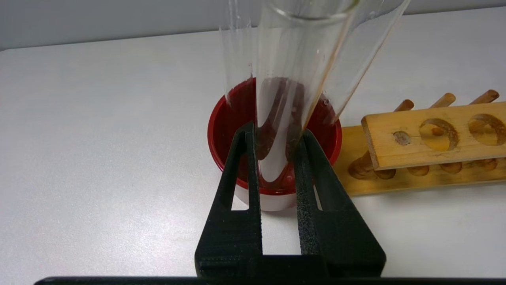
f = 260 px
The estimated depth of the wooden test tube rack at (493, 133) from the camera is 15.8 cm.
